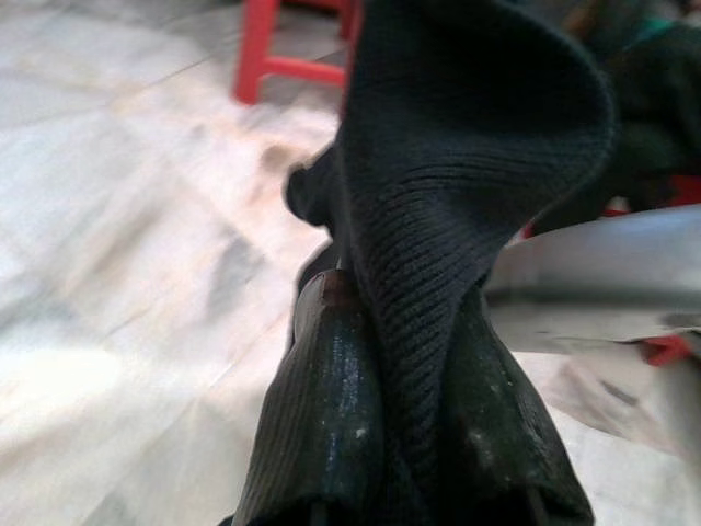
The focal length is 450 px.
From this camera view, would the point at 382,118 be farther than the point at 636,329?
No

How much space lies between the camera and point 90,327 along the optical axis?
0.767m

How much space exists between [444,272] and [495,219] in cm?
1.7

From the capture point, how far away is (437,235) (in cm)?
6.5

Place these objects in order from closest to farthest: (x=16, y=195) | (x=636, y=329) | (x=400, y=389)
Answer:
(x=400, y=389) < (x=636, y=329) < (x=16, y=195)

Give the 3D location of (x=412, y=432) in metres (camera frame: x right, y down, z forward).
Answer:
(0.007, 0.022, 0.057)

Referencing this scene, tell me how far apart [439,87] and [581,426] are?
1103 millimetres

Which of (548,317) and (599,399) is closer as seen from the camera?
(548,317)

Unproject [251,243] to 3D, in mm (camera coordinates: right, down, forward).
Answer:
(-214, -40, 917)

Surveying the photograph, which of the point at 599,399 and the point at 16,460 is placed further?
the point at 599,399

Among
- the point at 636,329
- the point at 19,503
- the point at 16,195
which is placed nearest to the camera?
the point at 636,329

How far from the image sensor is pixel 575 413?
100.0 centimetres

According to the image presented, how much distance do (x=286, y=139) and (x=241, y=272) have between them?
1.216 feet

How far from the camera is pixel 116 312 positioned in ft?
2.587

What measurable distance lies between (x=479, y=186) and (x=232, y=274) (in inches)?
33.30

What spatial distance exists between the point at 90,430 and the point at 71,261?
31.0 cm

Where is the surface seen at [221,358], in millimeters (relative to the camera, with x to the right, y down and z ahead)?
(-238, 170, 795)

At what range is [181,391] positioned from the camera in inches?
29.62

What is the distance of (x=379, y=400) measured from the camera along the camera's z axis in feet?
0.189

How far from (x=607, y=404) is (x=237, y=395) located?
2.744 feet

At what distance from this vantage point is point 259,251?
2.999 ft

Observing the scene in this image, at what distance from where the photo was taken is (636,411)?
1.038m

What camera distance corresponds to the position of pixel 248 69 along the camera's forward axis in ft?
3.378
